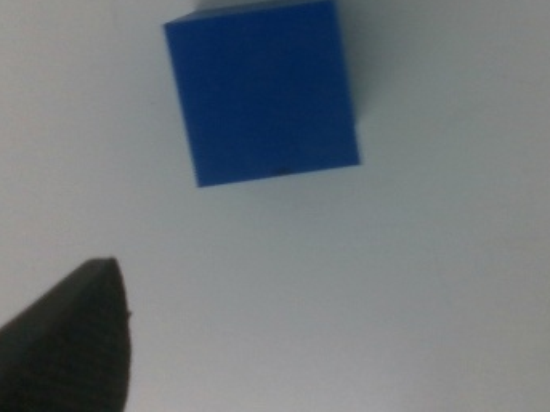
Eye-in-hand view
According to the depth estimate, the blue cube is 203 mm from the camera.
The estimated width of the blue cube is 47 mm.
